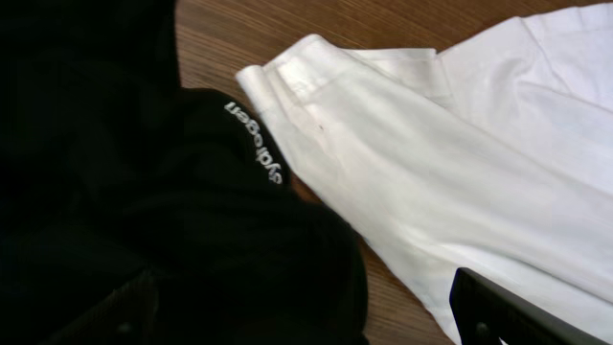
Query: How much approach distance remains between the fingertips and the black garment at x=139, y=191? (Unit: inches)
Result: Approx. 2.2 inches.
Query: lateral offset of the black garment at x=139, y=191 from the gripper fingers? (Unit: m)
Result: 0.078 metres left, approximately.
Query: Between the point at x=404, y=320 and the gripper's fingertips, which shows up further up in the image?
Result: The gripper's fingertips are further up in the image.
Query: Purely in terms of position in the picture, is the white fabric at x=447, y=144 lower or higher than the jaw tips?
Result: The white fabric at x=447, y=144 is higher in the picture.
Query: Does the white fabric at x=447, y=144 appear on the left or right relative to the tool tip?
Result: Right, as far as I can tell.
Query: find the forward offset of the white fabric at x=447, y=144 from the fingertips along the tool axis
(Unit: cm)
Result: I'd say 14.2 centimetres.
